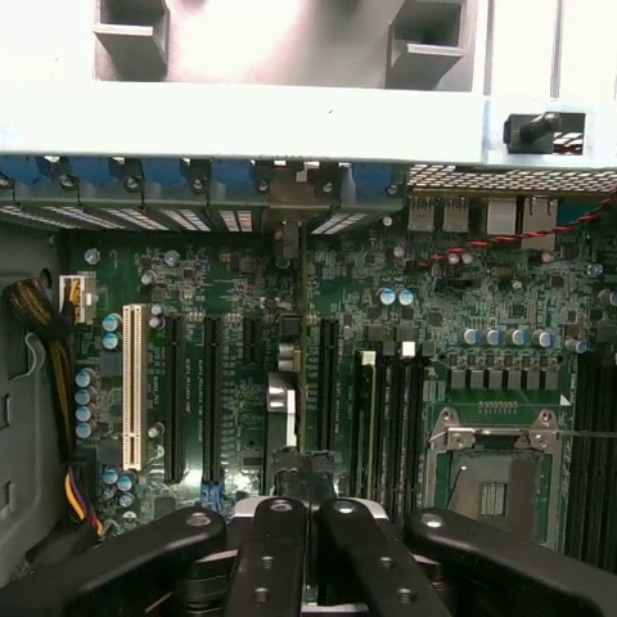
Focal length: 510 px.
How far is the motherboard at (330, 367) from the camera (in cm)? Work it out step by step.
Real size ≈ 27.6 cm
Edge pixels: (76, 359), (578, 375)
Size in the image = √((578 − 76)² + (375 − 359)²) = 502 px
Depth = focal length × real size / size in the image = 510 × 27.6 / 502 = 28.0 cm
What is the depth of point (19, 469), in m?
0.227
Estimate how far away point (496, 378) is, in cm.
27.0
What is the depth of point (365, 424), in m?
0.273
